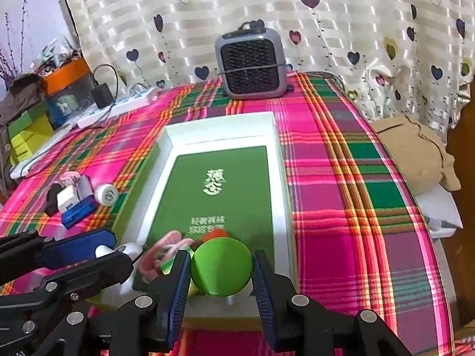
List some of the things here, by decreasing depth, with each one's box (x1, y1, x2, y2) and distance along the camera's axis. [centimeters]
1. orange lidded container: [43, 58, 95, 129]; 67.1 cm
2. yellow box: [10, 114, 53, 165]; 55.6 cm
3. white power strip: [77, 87, 159, 129]; 55.1 cm
4. black power adapter: [91, 83, 114, 109]; 53.0 cm
5. gray portable heater: [215, 23, 287, 100]; 34.2 cm
6. blue small box: [61, 195, 99, 230]; 26.2 cm
7. white tape roll: [94, 184, 119, 207]; 25.7 cm
8. white cardboard box: [102, 112, 297, 329]; 21.5 cm
9. pink hair tie: [154, 238, 194, 268]; 17.6 cm
10. pink hair tie: [138, 230, 182, 282]; 17.3 cm

